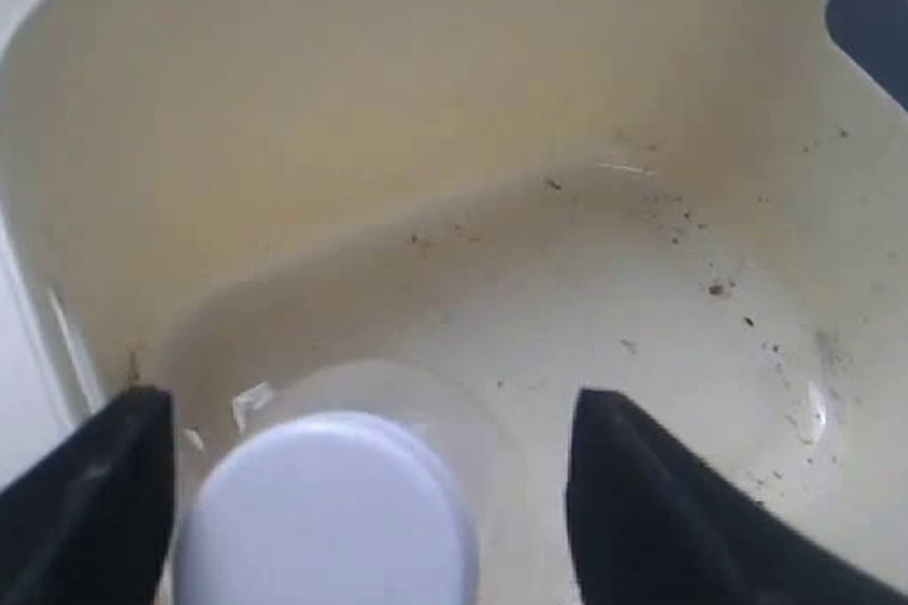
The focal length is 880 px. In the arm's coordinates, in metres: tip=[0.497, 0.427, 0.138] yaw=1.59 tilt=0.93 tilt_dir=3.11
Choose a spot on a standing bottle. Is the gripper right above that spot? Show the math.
Standing bottle: pixel (328, 557)
Where the gripper would land: (376, 449)
Gap right in the picture ≈ -0.006 m
Gap up in the picture ≈ -0.016 m
Picture right, in the arm's axes = (cos(yaw), sin(yaw)) = (cos(1.59), sin(1.59)) = (-0.019, 1.000)
Picture up, in the arm's axes = (-sin(yaw), cos(yaw)) = (-1.000, -0.019)
Move = gap right * picture right + gap up * picture up = -0.006 * (-0.019, 1.000) + (-0.016) * (-1.000, -0.019) = (0.016, -0.006) m
Target = tip + move = (0.497, 0.427) + (0.016, -0.006) = (0.513, 0.421) m
Length of the move = sqrt(0.016^2 + (-0.006)^2) = 0.017 m
Lined up (within 0.02 m)? 0.017 < 0.02, so yes
